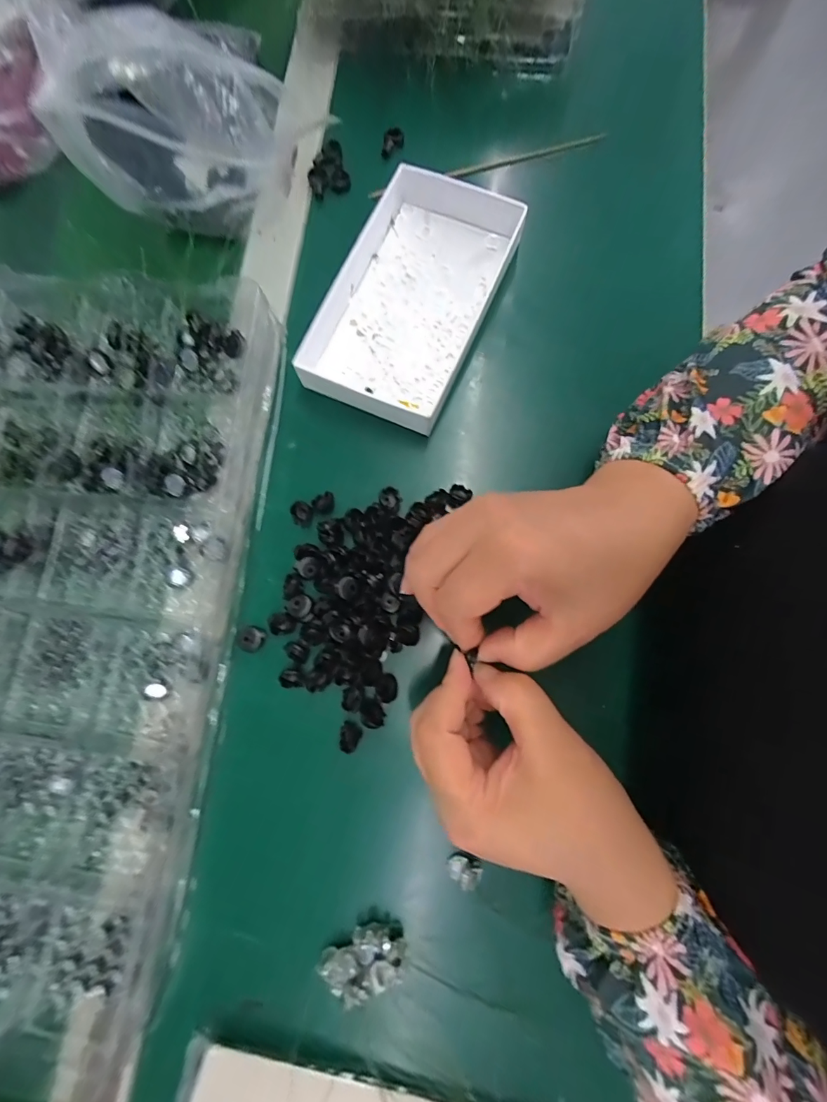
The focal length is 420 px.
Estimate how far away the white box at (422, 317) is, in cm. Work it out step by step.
Opposite edges: (463, 181), (357, 408)
True size ≈ 17.7 cm
Size in the image = sqrt((463 - 357)^2 + (408 - 181)^2) = 251 px
Distance = focal length * true size / size in the image = 420 * 17.7 / 251 = 29.6 cm
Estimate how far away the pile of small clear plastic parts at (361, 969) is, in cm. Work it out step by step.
Opposite edges: (324, 982), (403, 927)
True size ≈ 5.3 cm
Size in the image = sqrt((403 - 324)^2 + (982 - 927)^2) = 96 px
Distance = focal length * true size / size in the image = 420 * 5.3 / 96 = 23.2 cm
